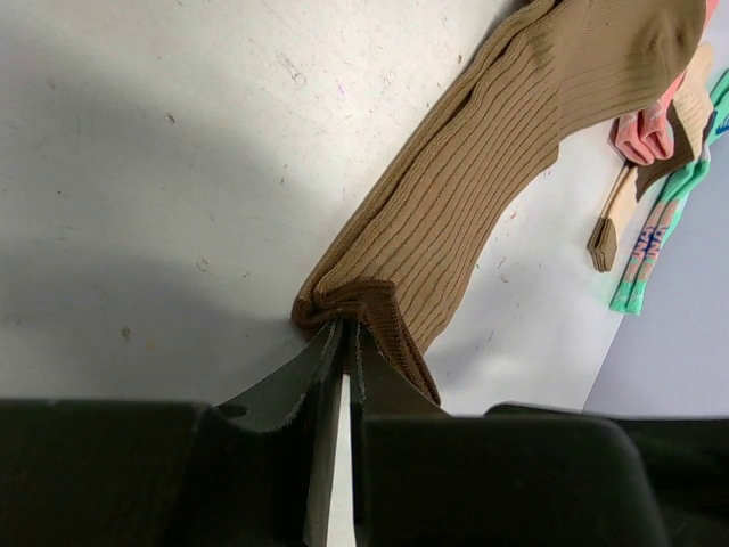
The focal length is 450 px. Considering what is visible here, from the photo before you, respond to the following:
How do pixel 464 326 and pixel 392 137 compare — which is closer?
pixel 392 137

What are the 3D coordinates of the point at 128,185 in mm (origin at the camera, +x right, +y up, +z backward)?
(-50, 20, -95)

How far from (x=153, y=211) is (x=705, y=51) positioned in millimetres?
456

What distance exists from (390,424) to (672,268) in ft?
2.442

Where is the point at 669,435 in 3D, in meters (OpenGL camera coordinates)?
(0.101, -0.053, -0.145)

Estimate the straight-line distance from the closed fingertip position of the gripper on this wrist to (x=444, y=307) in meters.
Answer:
0.061

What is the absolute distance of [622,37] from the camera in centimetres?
24.1

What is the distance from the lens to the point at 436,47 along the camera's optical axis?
151 millimetres

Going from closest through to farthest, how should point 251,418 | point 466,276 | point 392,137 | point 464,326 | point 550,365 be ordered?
point 251,418
point 392,137
point 466,276
point 464,326
point 550,365

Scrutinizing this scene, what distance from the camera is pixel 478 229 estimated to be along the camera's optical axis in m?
0.202

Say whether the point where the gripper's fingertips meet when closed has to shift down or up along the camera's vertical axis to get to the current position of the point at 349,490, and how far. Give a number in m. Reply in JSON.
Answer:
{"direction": "down", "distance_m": 0.084}

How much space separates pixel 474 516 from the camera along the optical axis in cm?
2.9

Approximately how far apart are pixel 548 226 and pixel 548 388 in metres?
0.225

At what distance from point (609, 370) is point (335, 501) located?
0.593 meters

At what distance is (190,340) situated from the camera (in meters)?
0.120

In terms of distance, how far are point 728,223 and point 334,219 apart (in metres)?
0.697

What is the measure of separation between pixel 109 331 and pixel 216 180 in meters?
0.044

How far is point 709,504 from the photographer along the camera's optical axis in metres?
0.130

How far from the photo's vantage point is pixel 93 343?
0.332ft

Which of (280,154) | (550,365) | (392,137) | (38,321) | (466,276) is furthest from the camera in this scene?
(550,365)

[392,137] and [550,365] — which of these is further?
[550,365]

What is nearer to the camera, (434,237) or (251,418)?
(251,418)

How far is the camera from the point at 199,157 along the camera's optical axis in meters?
0.105

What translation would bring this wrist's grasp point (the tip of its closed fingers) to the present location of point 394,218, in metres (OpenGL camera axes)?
(0.017, 0.038, -0.010)

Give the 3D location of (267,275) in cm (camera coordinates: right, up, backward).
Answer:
(-2.8, 0.0, -13.2)

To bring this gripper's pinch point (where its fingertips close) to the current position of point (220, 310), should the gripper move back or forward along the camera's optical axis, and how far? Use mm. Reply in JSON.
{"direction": "back", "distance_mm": 25}

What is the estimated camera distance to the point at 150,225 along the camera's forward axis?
101 mm
